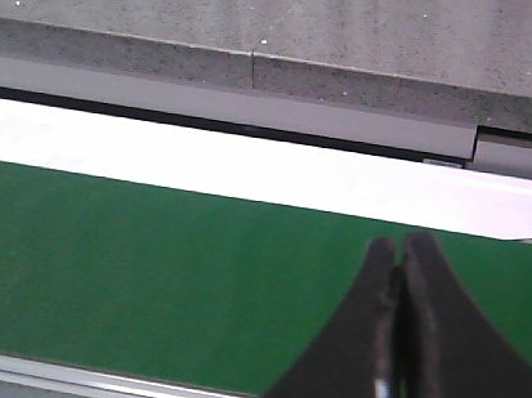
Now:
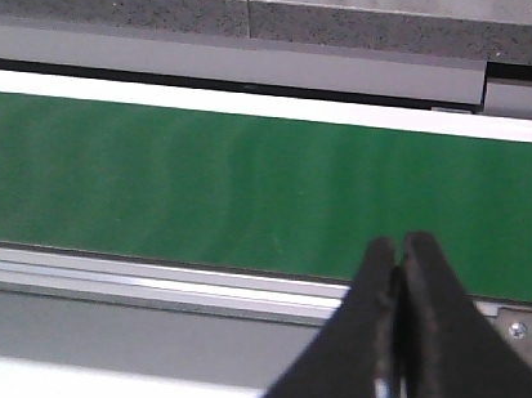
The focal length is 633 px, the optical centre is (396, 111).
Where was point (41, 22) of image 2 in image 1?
[51, 60]
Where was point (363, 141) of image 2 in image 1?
[356, 235]
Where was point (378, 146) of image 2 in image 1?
[368, 241]
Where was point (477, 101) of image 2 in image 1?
[467, 155]
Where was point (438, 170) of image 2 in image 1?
hidden
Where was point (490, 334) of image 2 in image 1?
on the gripper
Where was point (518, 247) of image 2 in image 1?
hidden
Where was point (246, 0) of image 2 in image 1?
[250, 55]
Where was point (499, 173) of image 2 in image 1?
[478, 279]
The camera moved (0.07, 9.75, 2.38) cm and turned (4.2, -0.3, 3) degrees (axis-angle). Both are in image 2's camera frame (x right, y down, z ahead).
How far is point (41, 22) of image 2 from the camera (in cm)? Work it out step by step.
In image 1: (51, 60)
Lens distortion: small
Corrected for the turn = (51, 60) rotated by (-4.2, 0.3, -3) degrees = (55, 124)
Shift in y = 124 - 22 = 102 px
Pixels from centre = 124 - 111 = 13 px
Depth = (focal length · move down - pixels from centre · move ahead) / shift = (633 · 9.75 - 13 · 2.38) / 102 = (6171.75 - 30.94) / 102 = 6140.81 / 102 = 60.2 cm
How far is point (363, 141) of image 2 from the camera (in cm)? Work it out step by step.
In image 1: (356, 235)
Lens distortion: small
Corrected for the turn = (356, 235) rotated by (-4.2, 0.3, -3) degrees = (367, 286)
Shift in y = 286 - 141 = 145 px
Pixels from centre = 286 - 111 = 175 px
Depth = (focal length · move down - pixels from centre · move ahead) / shift = (633 · 9.75 - 175 · 2.38) / 145 = (6171.75 - 416.5) / 145 = 5755.25 / 145 = 39.7 cm
